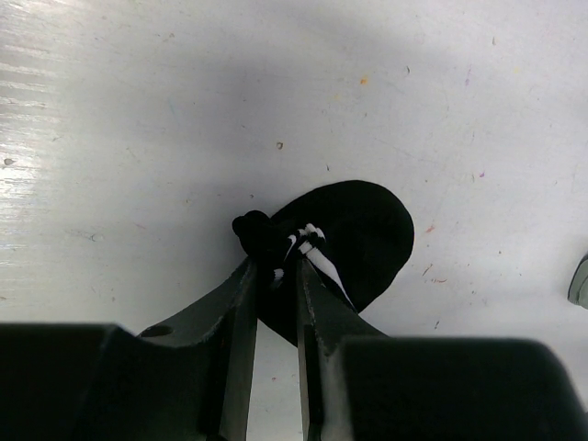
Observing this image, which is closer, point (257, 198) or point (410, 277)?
point (257, 198)

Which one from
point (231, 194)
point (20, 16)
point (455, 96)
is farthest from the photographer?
point (455, 96)

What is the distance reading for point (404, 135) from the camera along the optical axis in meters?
0.165

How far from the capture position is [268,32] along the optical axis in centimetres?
12.4

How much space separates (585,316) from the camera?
0.338 meters

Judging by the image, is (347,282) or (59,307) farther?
(347,282)

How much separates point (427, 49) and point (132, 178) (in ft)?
0.427

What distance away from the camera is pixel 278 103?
0.135 meters

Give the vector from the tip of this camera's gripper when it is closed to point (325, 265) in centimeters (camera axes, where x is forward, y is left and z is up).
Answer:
(0.3, -2.0, 0.0)

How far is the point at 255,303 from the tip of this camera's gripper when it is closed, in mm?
19

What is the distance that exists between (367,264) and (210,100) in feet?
0.355

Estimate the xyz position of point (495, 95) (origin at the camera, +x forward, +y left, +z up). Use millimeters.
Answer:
(178, -102, 64)

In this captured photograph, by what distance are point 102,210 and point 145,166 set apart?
0.022 m

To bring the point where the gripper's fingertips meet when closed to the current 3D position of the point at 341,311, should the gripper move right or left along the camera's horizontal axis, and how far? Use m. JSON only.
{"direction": "right", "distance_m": 0.018}

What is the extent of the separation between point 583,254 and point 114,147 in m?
0.341

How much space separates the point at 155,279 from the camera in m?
0.143

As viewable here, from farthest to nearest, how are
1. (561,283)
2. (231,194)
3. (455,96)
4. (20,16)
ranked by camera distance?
(561,283) > (455,96) > (231,194) > (20,16)

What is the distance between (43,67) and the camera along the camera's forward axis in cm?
10.2

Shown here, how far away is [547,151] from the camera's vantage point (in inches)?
8.37

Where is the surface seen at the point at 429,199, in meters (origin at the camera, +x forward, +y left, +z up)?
(0.189, -0.072, 0.012)

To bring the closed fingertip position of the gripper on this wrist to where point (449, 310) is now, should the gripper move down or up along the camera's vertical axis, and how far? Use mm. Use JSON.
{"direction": "down", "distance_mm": 40}

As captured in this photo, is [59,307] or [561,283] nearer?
[59,307]

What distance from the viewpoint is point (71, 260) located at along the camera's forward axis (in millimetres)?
127

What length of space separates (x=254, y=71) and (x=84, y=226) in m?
0.081

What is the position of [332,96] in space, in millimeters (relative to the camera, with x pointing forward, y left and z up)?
(143, -16, 50)

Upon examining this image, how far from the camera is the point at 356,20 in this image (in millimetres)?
134

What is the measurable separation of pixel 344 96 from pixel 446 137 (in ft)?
0.209
